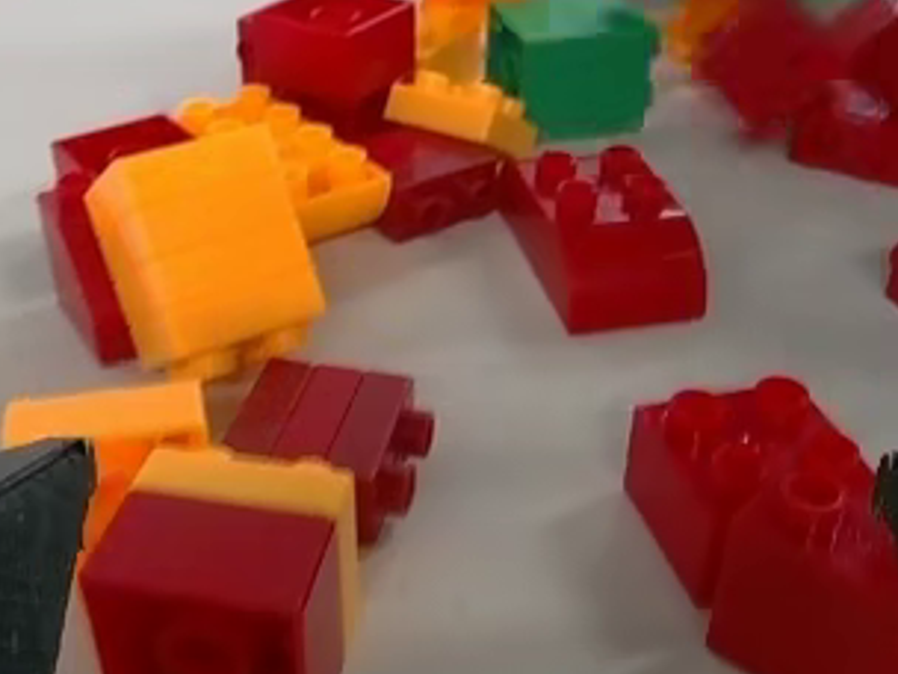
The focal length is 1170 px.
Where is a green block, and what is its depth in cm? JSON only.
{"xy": [568, 48], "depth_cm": 30.8}
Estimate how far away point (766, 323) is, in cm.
25.2
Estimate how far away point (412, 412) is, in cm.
20.8
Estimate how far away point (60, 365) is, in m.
0.24
